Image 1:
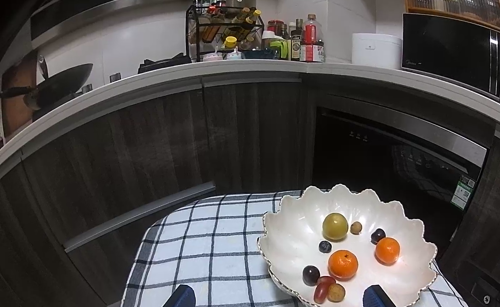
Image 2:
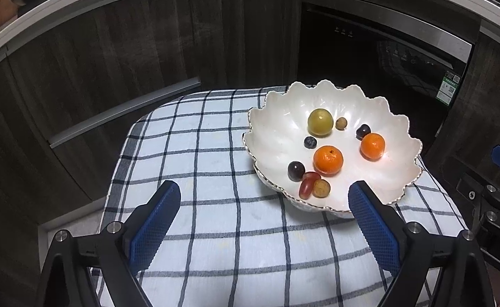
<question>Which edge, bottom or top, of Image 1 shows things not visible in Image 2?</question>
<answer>top</answer>
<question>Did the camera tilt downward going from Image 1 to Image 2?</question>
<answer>yes</answer>
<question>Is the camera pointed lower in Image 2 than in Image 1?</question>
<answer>yes</answer>
